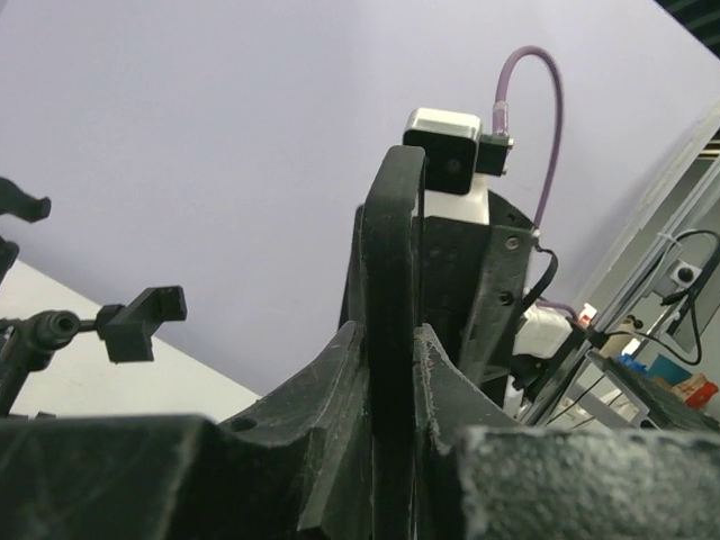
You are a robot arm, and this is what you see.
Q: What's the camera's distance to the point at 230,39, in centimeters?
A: 75.8
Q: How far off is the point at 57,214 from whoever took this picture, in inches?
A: 32.5
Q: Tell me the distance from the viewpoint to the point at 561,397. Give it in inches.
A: 31.8
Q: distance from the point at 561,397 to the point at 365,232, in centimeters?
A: 81.5
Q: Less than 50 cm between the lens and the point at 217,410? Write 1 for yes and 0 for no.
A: 0
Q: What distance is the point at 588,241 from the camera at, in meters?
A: 0.833
